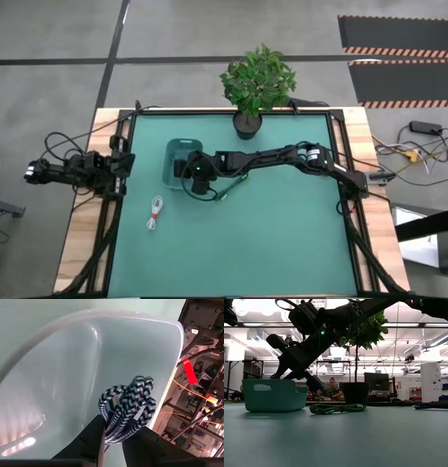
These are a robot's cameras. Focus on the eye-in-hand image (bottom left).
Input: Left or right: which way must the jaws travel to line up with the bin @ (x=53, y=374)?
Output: Pretty sure it's left.
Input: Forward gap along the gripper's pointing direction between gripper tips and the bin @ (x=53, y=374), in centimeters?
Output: Estimated 4.3 centimeters.
